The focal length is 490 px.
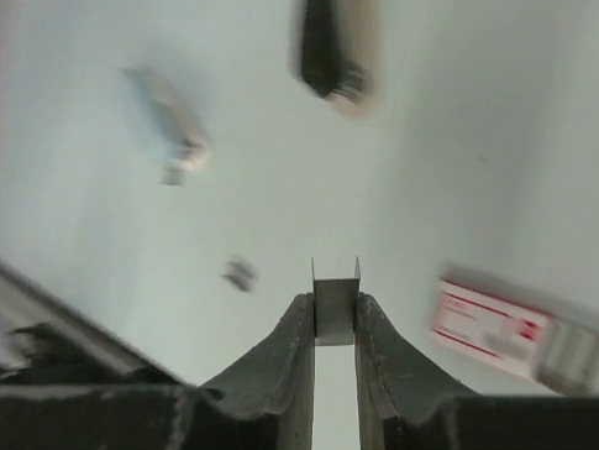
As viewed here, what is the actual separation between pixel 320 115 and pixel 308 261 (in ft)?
0.36

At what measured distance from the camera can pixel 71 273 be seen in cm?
56.7

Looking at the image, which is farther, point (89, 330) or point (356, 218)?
point (89, 330)

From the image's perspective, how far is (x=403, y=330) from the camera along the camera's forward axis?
0.32 m

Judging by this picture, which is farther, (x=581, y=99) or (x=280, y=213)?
(x=280, y=213)

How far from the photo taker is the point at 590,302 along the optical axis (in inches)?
9.96

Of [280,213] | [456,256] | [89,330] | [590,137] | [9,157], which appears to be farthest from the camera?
[9,157]

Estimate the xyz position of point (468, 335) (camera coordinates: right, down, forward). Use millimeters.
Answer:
(103, 67, 283)

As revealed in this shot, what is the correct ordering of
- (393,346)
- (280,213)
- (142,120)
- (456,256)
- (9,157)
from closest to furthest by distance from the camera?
(393,346), (456,256), (280,213), (142,120), (9,157)

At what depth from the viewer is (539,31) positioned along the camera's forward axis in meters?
0.28

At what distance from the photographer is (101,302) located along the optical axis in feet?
1.74

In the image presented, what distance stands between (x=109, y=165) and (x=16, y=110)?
0.718ft

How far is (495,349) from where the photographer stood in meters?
0.27

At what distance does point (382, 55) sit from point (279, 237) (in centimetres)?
15.6

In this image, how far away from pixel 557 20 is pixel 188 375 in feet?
1.31

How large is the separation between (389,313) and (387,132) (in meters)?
0.12

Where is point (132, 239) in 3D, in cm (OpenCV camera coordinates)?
(-16.6, 1.5, 49.9)

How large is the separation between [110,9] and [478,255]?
1.514ft

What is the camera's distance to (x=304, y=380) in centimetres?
9.2

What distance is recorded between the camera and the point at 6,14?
0.61 meters

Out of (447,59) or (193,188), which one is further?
(193,188)

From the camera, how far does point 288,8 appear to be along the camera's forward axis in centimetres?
39.2

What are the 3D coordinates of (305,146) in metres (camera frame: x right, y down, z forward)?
(0.005, -0.060, 0.375)
